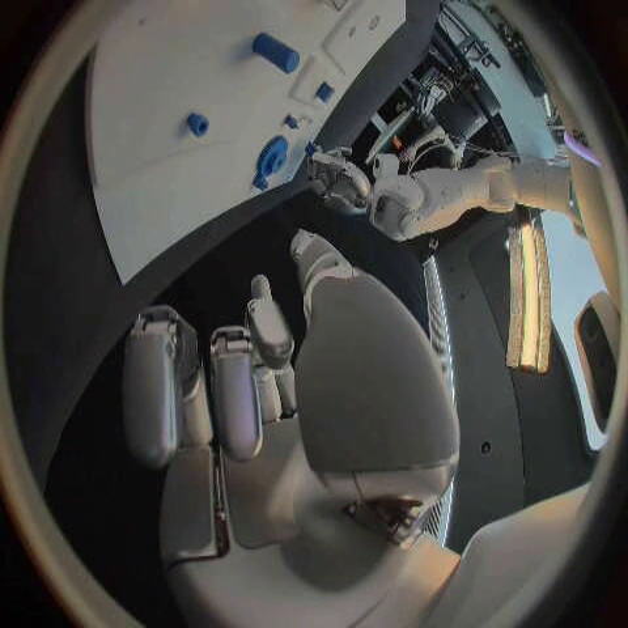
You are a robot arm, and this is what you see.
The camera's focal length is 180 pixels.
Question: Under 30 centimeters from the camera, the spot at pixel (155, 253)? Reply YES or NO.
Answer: YES

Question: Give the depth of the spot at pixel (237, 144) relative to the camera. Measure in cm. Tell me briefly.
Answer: The depth of the spot at pixel (237, 144) is 16.0 centimeters.

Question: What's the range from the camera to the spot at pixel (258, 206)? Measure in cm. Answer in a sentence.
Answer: The range from the camera to the spot at pixel (258, 206) is 36.9 centimeters.

